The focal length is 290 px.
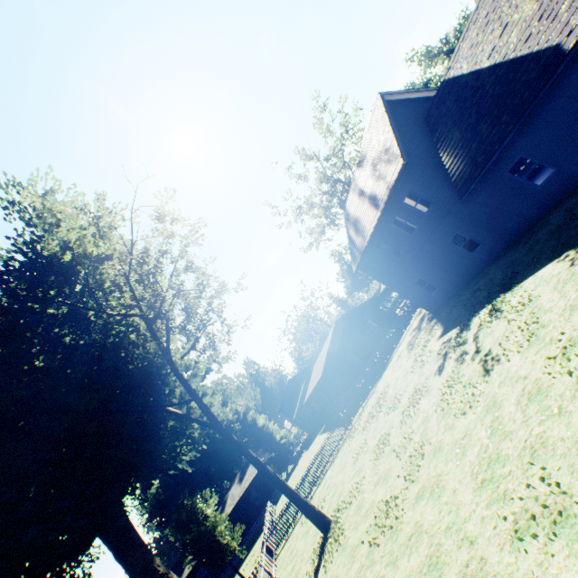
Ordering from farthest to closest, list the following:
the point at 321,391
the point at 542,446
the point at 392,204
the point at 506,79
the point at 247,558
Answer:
the point at 321,391
the point at 247,558
the point at 392,204
the point at 506,79
the point at 542,446

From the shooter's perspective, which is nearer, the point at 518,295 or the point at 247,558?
the point at 518,295

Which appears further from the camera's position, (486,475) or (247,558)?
(247,558)

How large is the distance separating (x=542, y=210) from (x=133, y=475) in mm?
27864

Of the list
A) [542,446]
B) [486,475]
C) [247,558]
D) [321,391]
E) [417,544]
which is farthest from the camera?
[321,391]

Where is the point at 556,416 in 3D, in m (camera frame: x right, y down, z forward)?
(5.26, 2.51, 5.68)

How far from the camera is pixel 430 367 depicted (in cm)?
1489

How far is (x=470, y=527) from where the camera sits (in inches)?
233

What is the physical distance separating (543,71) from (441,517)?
14.8 metres

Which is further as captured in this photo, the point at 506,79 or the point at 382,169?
the point at 382,169

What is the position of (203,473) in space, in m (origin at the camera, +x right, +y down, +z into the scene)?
(-14.69, 31.79, 49.75)

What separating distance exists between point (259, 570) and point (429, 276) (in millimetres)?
20418

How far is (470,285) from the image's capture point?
17625mm

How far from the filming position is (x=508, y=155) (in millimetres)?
12680

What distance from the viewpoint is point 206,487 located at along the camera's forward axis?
48781 millimetres

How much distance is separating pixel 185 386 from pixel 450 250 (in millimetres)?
17431

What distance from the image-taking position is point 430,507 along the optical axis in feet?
24.9

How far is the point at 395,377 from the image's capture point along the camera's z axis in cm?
2094

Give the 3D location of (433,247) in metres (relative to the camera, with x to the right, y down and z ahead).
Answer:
(9.22, -2.69, 18.50)

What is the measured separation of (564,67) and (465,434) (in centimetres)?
1242

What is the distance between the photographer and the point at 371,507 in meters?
10.9

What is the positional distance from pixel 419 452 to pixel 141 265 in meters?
15.2

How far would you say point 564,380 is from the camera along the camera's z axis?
19.9 ft
